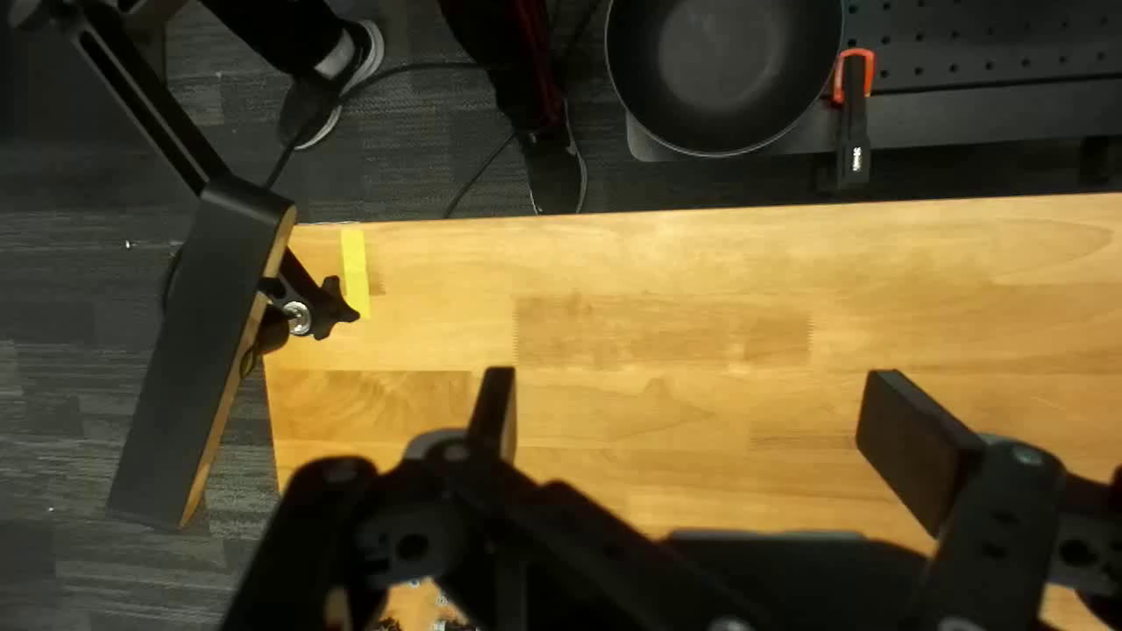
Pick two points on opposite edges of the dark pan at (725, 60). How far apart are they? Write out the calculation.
Real size ≈ 17.2 cm
Edges: (610, 78), (828, 78)
Size in pixels = 828 − 610 = 218 px
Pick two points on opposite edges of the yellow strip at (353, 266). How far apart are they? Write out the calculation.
Real size ≈ 8.7 cm
Edges: (349, 226), (358, 311)
Size in pixels = √((358 − 349)² + (311 − 226)²) = 85 px
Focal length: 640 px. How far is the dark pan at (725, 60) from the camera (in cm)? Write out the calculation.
Distance = focal length × real size / size in pixels = 640 × 17.2 / 218 = 50.5 cm
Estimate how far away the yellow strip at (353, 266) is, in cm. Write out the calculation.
Distance = focal length × real size / size in pixels = 640 × 8.7 / 85 = 65.5 cm
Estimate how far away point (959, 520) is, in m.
0.090
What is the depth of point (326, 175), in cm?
146.9
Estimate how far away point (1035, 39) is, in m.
0.502
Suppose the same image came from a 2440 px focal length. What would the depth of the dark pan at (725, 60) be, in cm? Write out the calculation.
Distance = focal length × real size / size in pixels = 2440 × 17.2 / 218 = 192.5 cm
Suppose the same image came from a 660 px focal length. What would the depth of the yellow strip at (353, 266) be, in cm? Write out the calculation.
Distance = focal length × real size / size in pixels = 660 × 8.7 / 85 = 67.6 cm
